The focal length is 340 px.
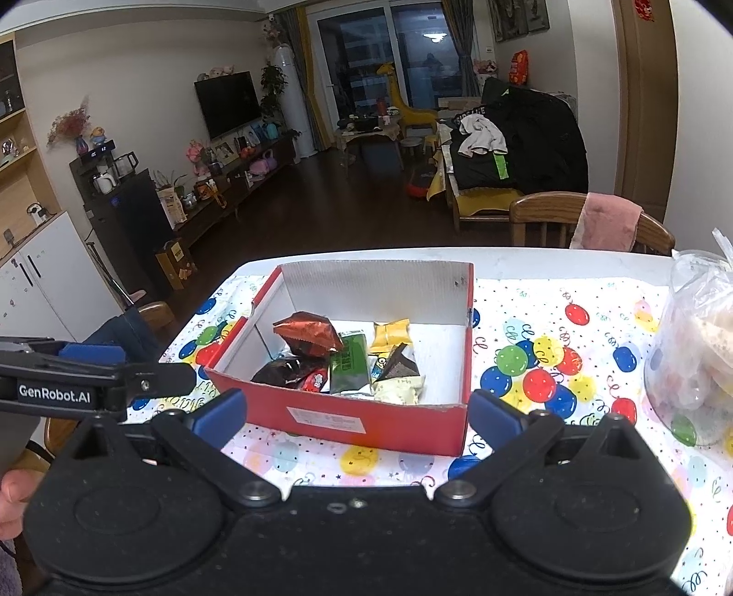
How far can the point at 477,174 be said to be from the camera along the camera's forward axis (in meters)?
1.741

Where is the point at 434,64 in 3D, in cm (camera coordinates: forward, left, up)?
(368.5, -102.9, 338.3)

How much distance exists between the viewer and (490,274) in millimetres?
562

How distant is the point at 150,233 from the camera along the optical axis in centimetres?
209.4

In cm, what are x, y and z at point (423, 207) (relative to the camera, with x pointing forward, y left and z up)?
(249.1, -48.6, 79.3)

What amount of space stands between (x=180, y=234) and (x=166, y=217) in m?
0.200

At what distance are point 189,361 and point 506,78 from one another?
4.169m

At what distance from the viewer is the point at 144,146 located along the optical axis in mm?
2245

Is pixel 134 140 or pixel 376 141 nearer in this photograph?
pixel 134 140

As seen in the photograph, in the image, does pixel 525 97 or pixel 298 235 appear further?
pixel 298 235

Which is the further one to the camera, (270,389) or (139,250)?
(139,250)

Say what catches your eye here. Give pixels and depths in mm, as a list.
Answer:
- pink towel (605, 225): 657 mm
- wooden chair (545, 216): 739 mm

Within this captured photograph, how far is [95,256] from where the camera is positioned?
5.862ft

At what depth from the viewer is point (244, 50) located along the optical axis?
3289 mm

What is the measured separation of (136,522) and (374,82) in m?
5.167

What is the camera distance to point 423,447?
1.082 ft

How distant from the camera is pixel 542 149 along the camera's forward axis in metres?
1.542

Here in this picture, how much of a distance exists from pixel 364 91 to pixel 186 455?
5.178 meters
